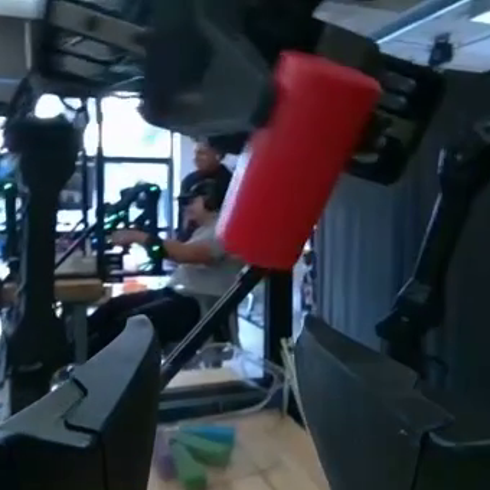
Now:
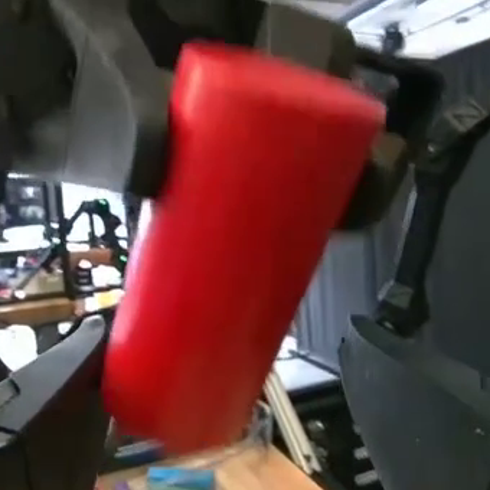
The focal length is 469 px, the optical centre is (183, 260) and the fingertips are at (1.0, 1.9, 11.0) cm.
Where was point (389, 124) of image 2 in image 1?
[406, 113]
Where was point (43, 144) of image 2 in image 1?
[182, 107]
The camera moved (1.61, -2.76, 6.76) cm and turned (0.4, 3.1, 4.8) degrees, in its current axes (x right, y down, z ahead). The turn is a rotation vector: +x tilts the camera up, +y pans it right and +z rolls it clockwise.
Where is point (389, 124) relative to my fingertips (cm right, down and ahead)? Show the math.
Match in image 1: (406, 113)
Lens distortion: small
With the camera's turn undone = (406, 113) rotated by (-0.4, -3.1, -4.8) degrees = (363, 103)
Parallax in x = 363 - 389 = -26 px
Pixels from centre = 363 - 183 = 180 px
Depth = (focal length · move right - pixels from centre · move ahead) / parallax = (469 · 1.61 - 180 · 6.76) / (-26) = (755.09 - 1216.8) / (-26) = -461.71 / (-26) = 17.8 cm
Right of the camera ≈ 8.0 cm
Down from the camera ≈ -5.3 cm
Offset = (right, down, depth) - fingertips = (8.0, -5.3, 17.8) - (1.0, 1.9, 11.0) = (7.0, -7.2, 6.8) cm
Would the fingertips close on that exact spot? no
